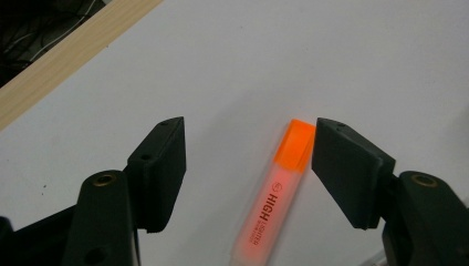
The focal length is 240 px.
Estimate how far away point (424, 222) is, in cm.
5.7
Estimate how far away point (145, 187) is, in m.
0.07
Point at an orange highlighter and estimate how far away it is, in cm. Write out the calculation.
Position in the image: (273, 194)
Edges: (260, 190), (290, 203)
Size in the image = √((290 − 260)² + (203 − 190)²) = 33 px
Physical size ≈ 2.3 cm
Depth = focal length × physical size ÷ size in the image = 240 × 2.3 ÷ 33 = 16.7 cm
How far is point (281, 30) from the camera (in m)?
0.24
